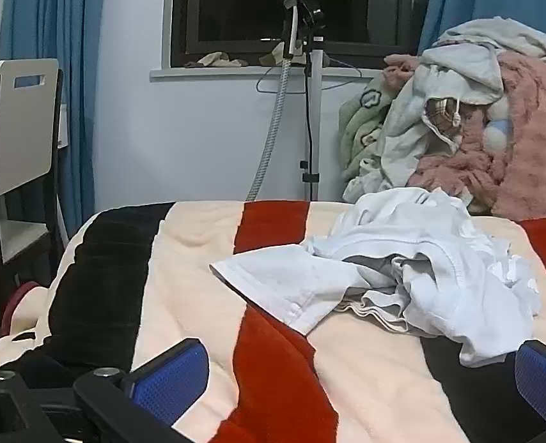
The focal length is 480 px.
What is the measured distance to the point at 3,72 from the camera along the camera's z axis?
1.029 meters

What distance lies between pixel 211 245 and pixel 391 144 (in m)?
0.857

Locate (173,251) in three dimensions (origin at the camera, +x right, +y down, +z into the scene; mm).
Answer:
(-112, 33, 525)

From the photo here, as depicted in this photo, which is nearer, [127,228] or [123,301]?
[123,301]

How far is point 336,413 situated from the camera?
30.8 cm

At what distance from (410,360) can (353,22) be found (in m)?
1.662

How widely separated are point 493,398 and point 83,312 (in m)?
0.351

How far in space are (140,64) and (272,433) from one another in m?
1.768

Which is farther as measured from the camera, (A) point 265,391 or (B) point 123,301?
(B) point 123,301

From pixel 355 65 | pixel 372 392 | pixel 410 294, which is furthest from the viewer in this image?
pixel 355 65

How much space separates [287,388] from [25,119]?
3.884ft

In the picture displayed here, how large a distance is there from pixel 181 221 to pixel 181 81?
131.0 cm

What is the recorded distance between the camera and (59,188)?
1.799 metres

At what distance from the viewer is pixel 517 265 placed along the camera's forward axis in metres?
0.445

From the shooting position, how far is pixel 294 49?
143.0 centimetres

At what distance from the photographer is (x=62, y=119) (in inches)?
66.76

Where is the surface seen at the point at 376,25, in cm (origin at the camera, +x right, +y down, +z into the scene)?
(38.4, -77.9, 173.7)

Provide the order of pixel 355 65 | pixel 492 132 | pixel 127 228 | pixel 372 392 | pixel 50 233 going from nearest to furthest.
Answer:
pixel 372 392 < pixel 127 228 < pixel 492 132 < pixel 50 233 < pixel 355 65

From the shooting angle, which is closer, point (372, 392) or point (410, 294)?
point (372, 392)

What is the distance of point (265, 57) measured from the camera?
1788 mm

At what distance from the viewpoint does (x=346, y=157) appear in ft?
5.144

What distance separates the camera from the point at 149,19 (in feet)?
5.699

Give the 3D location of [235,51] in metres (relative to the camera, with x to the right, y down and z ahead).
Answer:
(-0.166, -0.670, 1.808)
